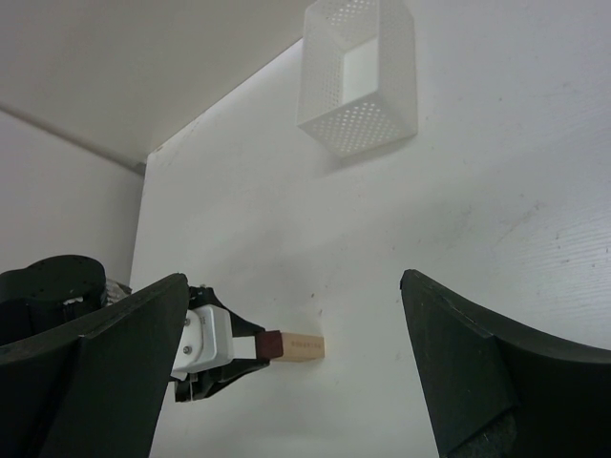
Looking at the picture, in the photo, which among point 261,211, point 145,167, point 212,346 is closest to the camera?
point 212,346

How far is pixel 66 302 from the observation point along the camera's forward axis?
261mm

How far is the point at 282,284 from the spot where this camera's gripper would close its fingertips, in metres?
0.402

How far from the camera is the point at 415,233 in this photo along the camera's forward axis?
0.434 m

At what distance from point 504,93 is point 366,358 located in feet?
1.096

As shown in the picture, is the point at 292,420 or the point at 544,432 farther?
the point at 292,420

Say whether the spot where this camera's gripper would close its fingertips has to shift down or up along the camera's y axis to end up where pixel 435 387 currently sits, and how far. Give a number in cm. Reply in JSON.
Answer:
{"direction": "down", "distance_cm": 2.7}

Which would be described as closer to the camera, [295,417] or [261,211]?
[295,417]

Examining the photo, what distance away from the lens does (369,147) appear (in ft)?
1.656

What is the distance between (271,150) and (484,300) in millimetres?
426

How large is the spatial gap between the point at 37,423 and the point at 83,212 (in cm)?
97.7

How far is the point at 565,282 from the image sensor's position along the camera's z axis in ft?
1.074

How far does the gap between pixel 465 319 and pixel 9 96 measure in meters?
1.012

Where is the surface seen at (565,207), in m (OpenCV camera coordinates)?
(0.238, -0.022, 0.344)

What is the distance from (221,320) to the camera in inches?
10.33

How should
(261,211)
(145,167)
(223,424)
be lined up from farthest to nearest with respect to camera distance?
(145,167) → (261,211) → (223,424)

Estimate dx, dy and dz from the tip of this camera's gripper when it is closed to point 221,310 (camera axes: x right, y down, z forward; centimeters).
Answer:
(-5.6, 3.7, 11.8)

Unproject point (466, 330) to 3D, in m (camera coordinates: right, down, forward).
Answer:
(0.038, 0.023, 0.088)

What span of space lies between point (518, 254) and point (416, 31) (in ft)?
1.129

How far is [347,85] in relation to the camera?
57.2 cm

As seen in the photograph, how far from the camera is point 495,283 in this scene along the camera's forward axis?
36.3 centimetres

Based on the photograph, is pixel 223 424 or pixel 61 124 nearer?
pixel 223 424

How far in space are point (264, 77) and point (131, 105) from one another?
0.322 m

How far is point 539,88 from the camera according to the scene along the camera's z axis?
0.390 meters

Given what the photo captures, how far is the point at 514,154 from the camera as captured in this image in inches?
15.27

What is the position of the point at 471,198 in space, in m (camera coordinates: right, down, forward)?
(0.176, -0.035, 0.403)

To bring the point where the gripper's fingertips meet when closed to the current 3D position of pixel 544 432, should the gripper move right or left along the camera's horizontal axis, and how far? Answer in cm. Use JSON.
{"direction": "right", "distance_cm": 4.5}
